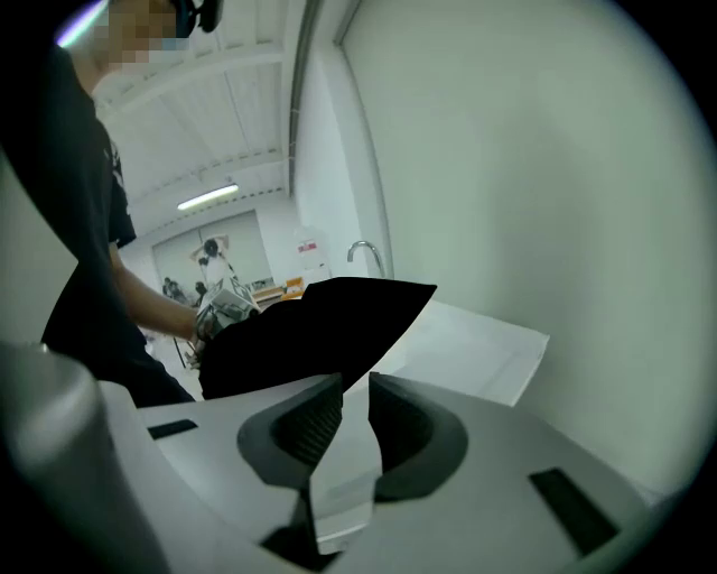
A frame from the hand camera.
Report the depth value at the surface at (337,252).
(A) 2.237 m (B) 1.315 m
B
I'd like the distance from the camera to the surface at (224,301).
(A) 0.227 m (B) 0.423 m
A
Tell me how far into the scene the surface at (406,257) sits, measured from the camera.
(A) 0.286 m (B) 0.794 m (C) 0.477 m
B
